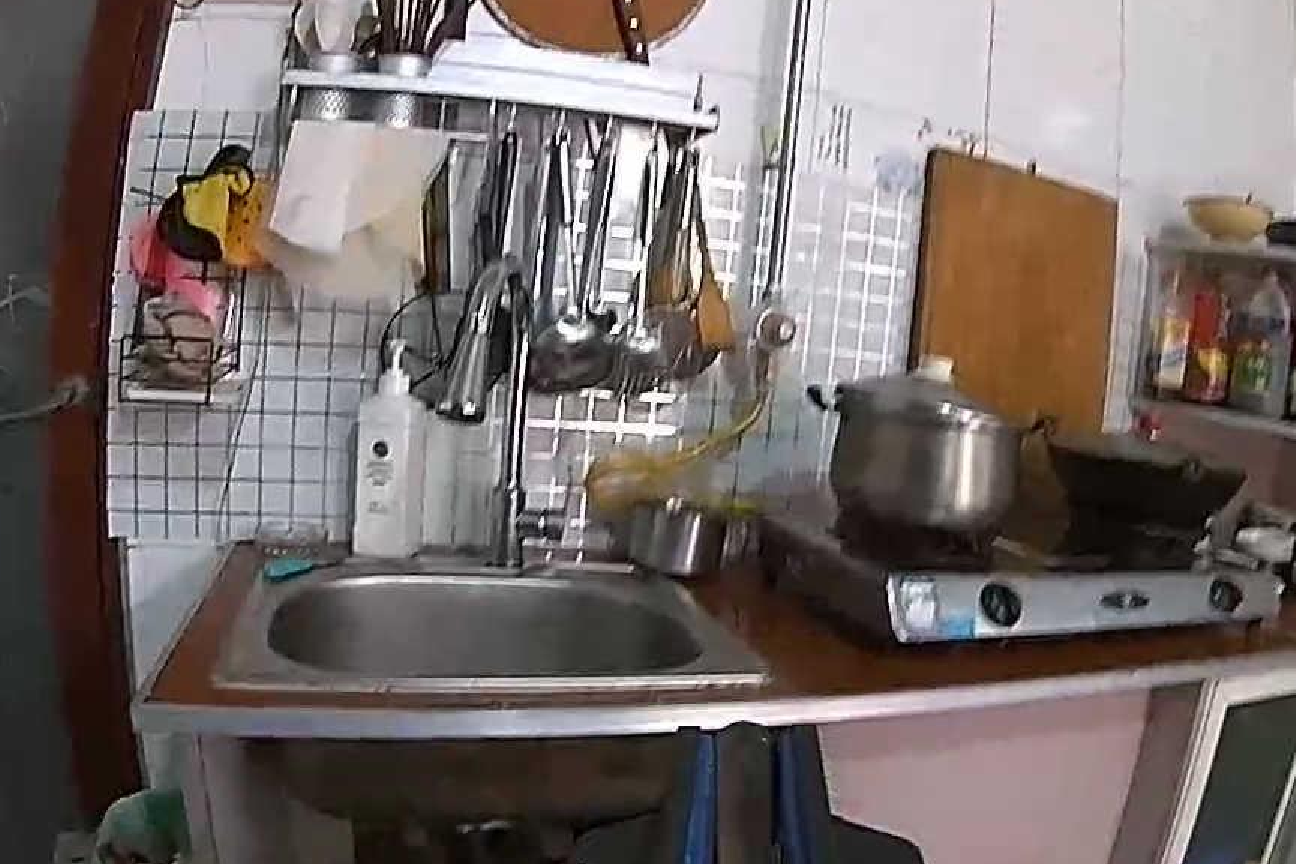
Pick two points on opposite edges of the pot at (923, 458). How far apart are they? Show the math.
True span ≈ 25.4 cm
Opposite edges: (829, 475), (1028, 431)
Apparent span = √((1028 − 829)² + (475 − 431)²) = 204 px
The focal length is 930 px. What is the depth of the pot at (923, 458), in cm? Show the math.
Distance from the camera = focal length × true span ÷ apparent span = 930 × 25.4 ÷ 204 = 115.8 cm
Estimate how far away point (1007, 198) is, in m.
1.47
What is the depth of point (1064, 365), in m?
1.57
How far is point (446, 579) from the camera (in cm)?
108.1
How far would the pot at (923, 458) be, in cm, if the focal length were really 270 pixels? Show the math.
Distance from the camera = focal length × true span ÷ apparent span = 270 × 25.4 ÷ 204 = 33.6 cm
